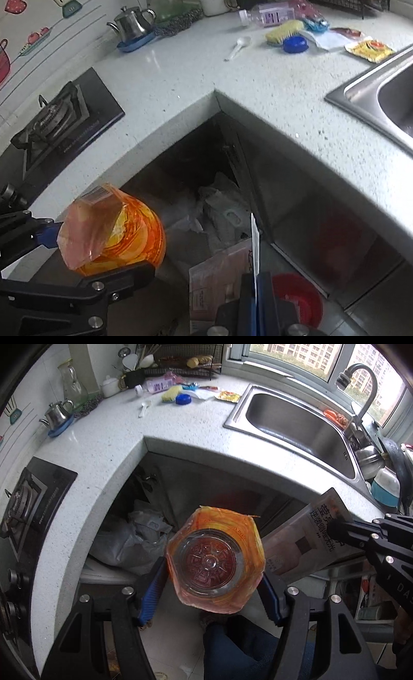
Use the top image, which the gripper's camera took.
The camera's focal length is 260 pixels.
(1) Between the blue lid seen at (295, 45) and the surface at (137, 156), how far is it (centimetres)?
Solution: about 31.9cm
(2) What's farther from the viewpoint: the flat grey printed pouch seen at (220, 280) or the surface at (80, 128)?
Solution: the surface at (80, 128)
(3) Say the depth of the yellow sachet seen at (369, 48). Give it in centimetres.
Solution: about 36.3cm
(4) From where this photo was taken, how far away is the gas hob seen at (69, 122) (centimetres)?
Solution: about 52.0cm
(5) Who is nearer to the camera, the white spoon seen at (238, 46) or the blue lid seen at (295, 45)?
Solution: the blue lid
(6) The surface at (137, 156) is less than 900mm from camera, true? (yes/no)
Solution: yes
